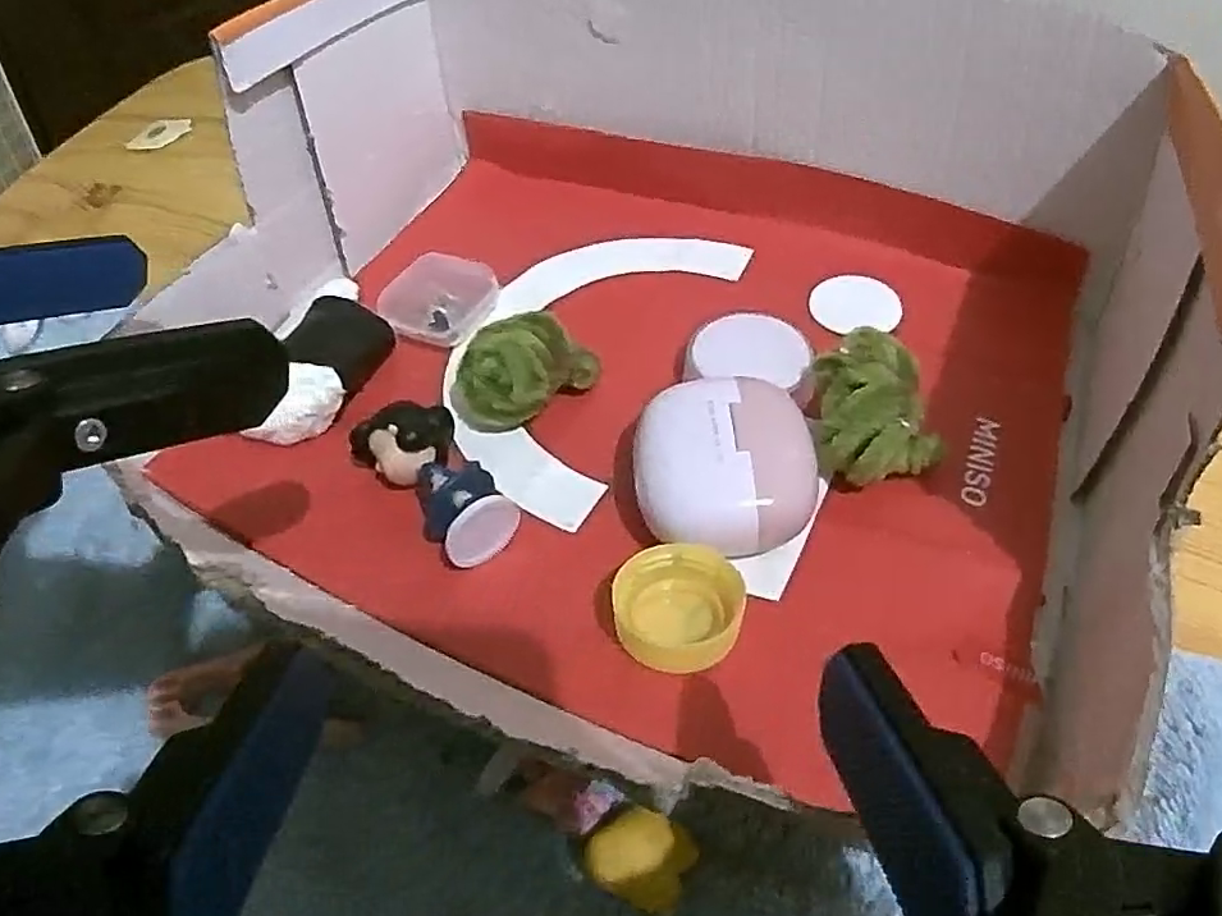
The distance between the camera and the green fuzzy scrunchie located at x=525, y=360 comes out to 215 mm.
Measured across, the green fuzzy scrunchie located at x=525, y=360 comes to 37 mm.
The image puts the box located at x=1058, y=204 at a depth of 219 mm.
